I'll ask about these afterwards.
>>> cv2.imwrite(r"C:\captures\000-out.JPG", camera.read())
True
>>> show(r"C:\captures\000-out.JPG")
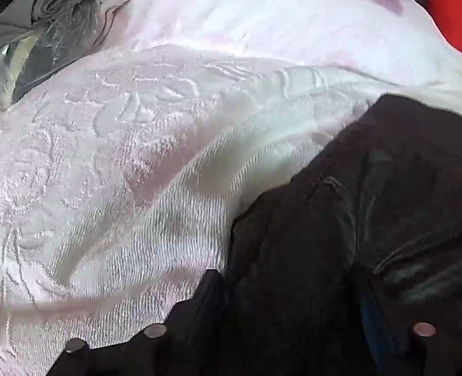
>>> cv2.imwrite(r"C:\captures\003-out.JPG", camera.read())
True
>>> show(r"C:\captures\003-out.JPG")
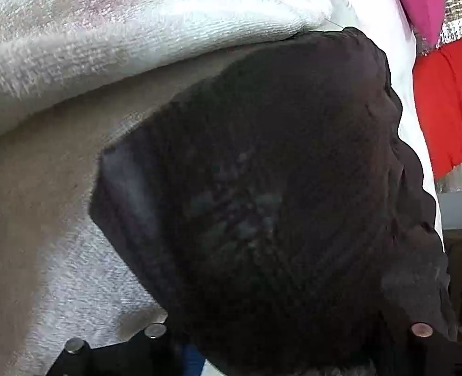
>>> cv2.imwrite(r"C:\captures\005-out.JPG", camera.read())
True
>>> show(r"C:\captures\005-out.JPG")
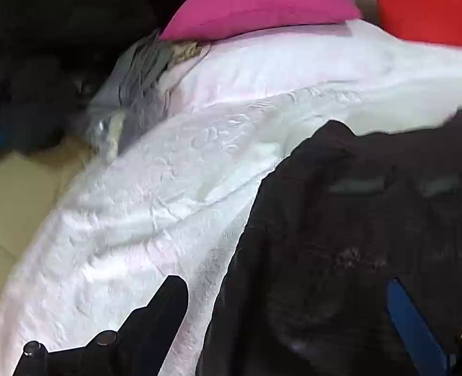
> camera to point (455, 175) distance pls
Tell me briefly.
Close to 6.2 in.
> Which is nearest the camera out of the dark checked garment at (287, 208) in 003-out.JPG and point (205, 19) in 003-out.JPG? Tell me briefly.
That would be the dark checked garment at (287, 208) in 003-out.JPG.
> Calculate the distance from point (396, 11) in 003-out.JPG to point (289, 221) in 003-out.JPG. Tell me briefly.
~21.1 in
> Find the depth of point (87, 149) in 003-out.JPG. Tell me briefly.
About 3.7 in from the camera.
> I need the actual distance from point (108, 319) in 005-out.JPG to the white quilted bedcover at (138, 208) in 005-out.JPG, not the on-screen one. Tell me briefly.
roughly 5.9 in
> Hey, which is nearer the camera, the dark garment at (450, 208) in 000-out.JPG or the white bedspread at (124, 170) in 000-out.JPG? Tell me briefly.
It looks like the dark garment is nearer.
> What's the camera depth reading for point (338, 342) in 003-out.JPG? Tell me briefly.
Looks like 3.1 in.
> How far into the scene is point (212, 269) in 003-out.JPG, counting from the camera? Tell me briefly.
I'd say 3.1 in.
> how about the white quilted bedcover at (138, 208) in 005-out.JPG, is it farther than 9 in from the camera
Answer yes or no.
Yes
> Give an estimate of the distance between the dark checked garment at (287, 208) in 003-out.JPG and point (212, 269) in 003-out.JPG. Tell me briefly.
Roughly 1.2 in.
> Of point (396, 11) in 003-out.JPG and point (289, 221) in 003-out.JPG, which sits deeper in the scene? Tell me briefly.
Point (396, 11) in 003-out.JPG, I'd say.
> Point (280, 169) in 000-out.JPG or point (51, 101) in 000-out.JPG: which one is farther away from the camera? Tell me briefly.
Point (51, 101) in 000-out.JPG sits farther back.
